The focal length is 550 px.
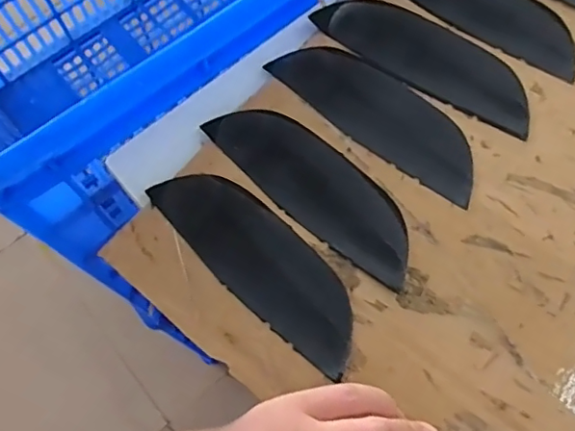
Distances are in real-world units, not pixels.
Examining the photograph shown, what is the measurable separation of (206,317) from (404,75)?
0.612ft

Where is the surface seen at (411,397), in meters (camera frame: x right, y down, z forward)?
(0.061, 0.090, 0.272)

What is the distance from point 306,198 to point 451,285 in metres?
0.09

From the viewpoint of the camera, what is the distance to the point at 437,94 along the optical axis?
0.33 metres

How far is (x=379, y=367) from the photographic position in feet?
0.91

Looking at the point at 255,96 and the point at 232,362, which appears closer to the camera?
the point at 232,362

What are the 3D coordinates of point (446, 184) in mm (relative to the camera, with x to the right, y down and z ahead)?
(89, -18, 310)

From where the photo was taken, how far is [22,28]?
29.74 inches

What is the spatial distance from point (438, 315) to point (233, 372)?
0.360 ft

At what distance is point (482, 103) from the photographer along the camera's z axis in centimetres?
32.5

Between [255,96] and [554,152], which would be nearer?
[554,152]

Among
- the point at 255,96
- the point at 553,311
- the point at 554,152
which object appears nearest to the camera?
the point at 553,311

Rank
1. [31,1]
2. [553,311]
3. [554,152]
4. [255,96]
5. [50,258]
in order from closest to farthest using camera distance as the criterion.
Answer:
[553,311]
[554,152]
[255,96]
[31,1]
[50,258]

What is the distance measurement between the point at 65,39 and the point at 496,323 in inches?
30.35

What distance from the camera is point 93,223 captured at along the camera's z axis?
0.40 m

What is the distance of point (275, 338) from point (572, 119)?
211 mm

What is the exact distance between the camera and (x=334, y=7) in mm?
354

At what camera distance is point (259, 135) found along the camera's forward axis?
1.077ft

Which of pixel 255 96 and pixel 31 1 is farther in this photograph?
pixel 31 1

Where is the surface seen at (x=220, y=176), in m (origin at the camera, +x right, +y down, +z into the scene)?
(-0.039, -0.023, 0.321)

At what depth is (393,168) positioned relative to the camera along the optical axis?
12.40 inches

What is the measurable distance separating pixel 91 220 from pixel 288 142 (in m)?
0.17

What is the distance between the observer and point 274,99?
13.26 inches
